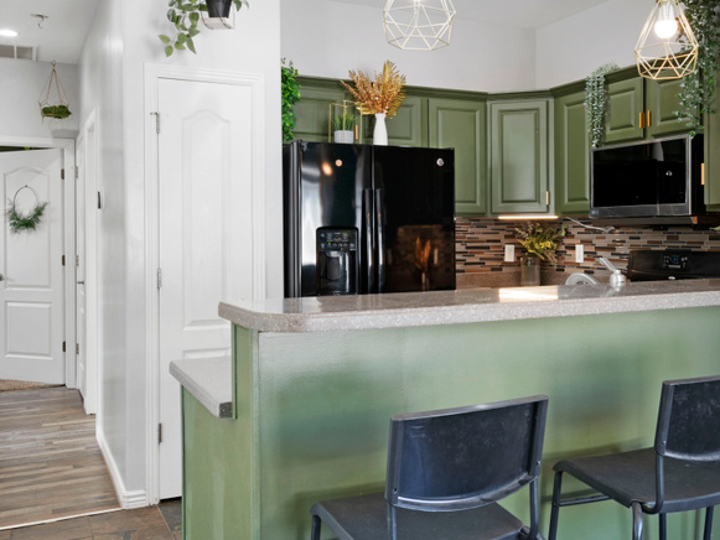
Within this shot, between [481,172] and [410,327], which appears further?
[481,172]

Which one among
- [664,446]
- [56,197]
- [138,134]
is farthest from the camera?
[56,197]

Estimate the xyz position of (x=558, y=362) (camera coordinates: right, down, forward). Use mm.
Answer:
(514, 238, 1937)

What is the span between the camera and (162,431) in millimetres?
3636

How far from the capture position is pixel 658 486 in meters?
1.58

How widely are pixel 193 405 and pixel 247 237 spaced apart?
5.80ft

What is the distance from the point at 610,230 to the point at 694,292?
109 inches

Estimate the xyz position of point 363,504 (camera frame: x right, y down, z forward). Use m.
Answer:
(0.01, 0.49, 1.60)

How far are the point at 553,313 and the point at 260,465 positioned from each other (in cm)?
72

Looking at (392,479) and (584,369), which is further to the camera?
(584,369)

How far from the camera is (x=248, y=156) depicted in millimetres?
3753

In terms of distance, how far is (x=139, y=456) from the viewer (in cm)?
364

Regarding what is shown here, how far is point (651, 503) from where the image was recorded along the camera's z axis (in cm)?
159

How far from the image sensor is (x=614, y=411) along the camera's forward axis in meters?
2.01

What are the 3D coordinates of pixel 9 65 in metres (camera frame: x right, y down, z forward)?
(-2.67, -1.58, 5.96)

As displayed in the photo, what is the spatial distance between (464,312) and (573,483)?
2.10ft

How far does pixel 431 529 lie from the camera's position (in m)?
1.48

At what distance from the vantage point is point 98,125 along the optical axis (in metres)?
4.35

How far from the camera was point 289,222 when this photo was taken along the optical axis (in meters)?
3.80

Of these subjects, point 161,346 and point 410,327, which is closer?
point 410,327

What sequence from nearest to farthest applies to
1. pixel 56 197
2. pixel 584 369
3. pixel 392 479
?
pixel 392 479 < pixel 584 369 < pixel 56 197

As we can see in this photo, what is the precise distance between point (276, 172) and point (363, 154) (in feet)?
1.45

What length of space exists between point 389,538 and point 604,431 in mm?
884
